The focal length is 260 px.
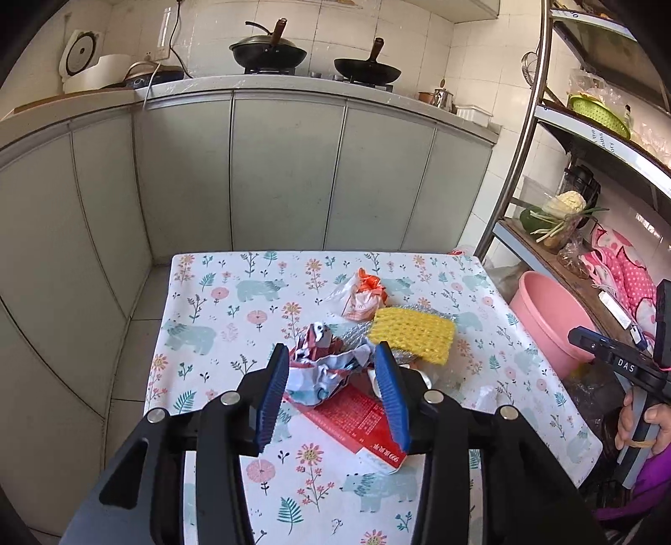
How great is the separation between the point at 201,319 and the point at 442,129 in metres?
1.103

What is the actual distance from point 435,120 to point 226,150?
32.41 inches

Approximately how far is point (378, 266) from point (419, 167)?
0.818 m

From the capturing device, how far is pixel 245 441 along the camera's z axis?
6.3 centimetres

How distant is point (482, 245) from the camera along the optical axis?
711 mm

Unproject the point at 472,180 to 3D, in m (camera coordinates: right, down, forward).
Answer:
(0.687, -0.516, 1.071)

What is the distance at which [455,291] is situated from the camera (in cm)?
38.0

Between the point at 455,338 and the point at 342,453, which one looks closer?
the point at 342,453

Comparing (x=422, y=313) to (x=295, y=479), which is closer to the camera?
(x=295, y=479)

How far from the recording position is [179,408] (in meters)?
0.180

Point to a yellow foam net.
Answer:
(413, 333)

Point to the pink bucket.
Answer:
[550, 319]

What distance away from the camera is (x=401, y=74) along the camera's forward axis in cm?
111.4

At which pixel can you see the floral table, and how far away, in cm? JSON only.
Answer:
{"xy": [235, 319], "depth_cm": 27.3}

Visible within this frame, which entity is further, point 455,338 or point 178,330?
point 455,338

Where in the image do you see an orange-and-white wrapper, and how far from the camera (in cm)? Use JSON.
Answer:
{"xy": [365, 296], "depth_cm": 28.5}

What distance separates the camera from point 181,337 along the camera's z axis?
23.5cm

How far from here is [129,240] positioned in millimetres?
700

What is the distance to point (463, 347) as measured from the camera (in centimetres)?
29.4

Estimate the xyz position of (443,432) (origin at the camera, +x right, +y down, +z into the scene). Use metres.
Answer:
(0.031, 0.042, 0.060)

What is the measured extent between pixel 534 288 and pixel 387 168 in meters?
0.746

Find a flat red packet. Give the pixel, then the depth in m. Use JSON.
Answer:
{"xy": [352, 413], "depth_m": 0.190}
